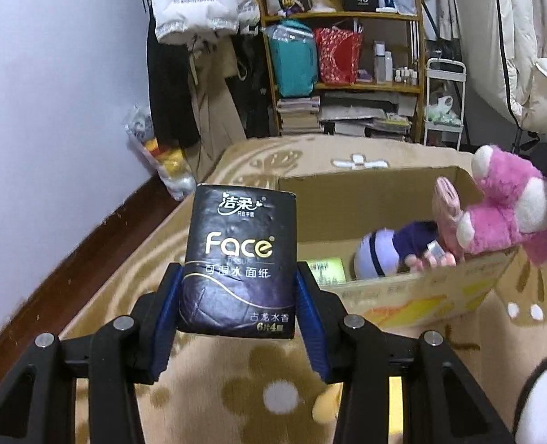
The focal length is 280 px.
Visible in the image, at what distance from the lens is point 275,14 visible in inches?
36.16

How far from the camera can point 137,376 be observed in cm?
6.0

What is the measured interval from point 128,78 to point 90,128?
11.98 inches

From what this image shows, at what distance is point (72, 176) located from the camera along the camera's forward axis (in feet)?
2.823

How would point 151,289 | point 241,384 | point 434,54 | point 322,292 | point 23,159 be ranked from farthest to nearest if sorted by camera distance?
point 434,54 > point 23,159 > point 151,289 > point 241,384 > point 322,292

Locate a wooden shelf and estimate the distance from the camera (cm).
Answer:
[361, 87], 104.7 cm

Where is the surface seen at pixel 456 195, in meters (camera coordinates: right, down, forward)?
(0.175, -0.021, 0.220)

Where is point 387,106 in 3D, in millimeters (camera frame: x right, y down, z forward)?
(552, -522, 1140)

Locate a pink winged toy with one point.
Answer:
[448, 206]

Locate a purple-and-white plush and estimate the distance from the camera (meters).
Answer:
(390, 251), 0.270 meters

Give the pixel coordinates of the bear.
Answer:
[520, 215]

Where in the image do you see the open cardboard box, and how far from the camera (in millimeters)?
[413,296], 212 millimeters

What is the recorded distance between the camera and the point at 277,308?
10.2 centimetres

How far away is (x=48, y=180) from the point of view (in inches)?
29.81

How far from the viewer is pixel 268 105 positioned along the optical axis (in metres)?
1.211

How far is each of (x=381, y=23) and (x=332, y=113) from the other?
551 mm

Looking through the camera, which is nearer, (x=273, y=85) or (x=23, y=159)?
(x=23, y=159)

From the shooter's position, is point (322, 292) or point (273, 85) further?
point (273, 85)

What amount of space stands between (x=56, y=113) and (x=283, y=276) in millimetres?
1081

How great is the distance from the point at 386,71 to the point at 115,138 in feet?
4.117

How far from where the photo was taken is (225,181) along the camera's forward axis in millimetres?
554

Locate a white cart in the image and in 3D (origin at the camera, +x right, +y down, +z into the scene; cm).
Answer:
(444, 103), at (78.4, -49.6, 98.2)

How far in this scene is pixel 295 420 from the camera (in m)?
0.202
